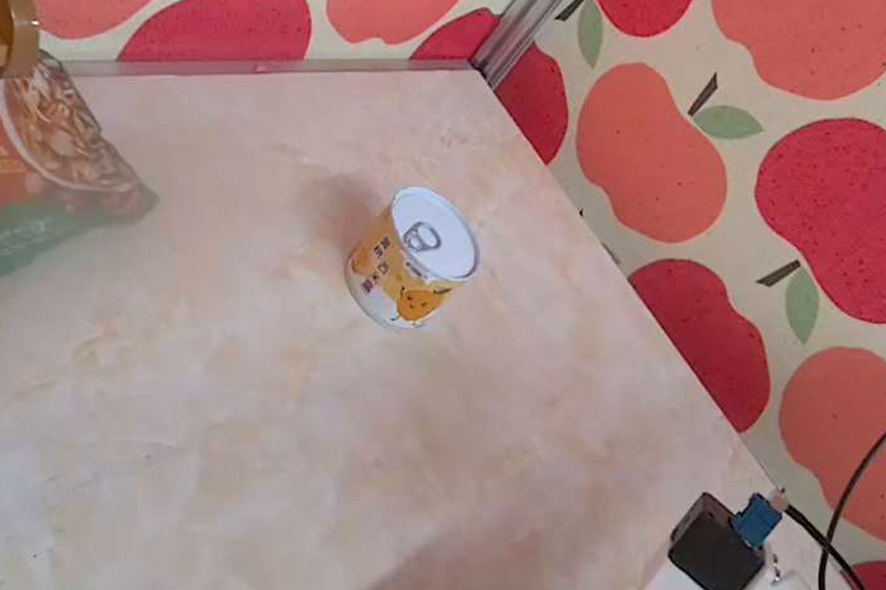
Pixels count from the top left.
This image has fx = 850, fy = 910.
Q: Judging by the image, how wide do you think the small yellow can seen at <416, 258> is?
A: 9.3 cm
